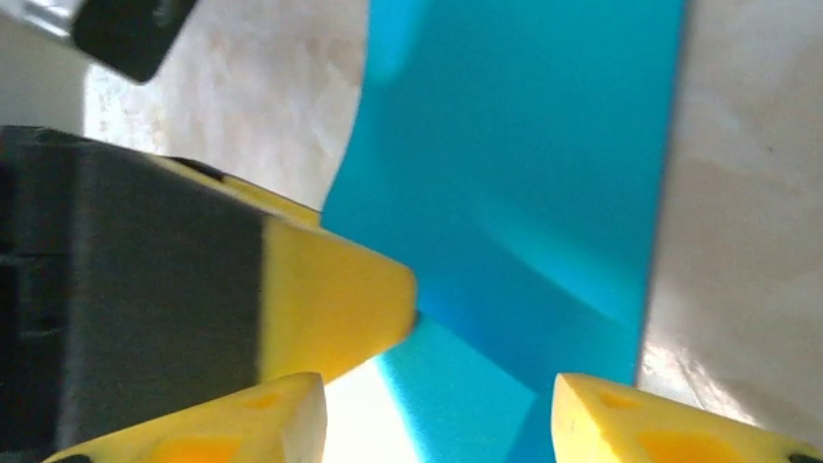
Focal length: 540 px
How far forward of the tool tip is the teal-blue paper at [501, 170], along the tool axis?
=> 53 millimetres
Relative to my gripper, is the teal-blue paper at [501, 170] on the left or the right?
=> right
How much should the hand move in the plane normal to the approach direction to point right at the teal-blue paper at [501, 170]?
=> 15 millimetres to the right, 21 millimetres up
